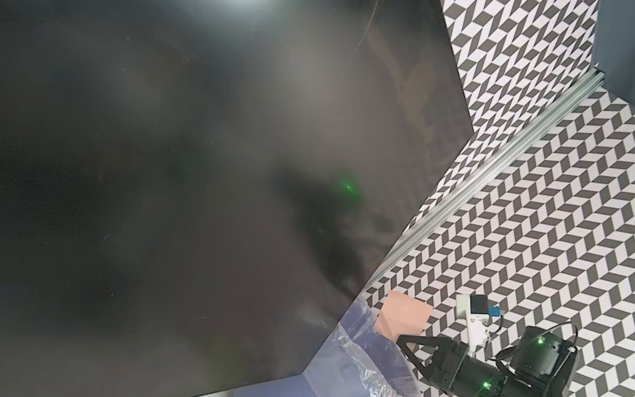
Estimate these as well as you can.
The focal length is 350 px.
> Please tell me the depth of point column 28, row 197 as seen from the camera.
It's about 5.7in away.
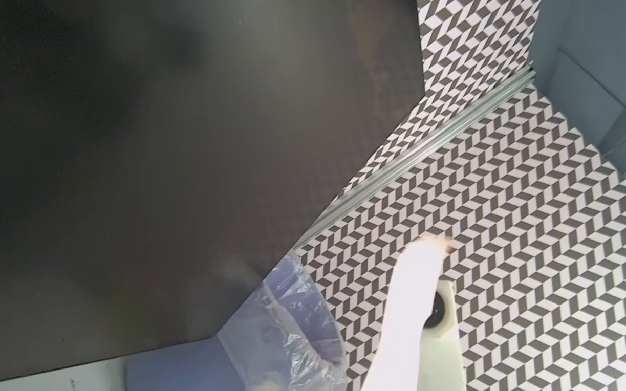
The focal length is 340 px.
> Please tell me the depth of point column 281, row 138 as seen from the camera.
It's about 10.1in away.
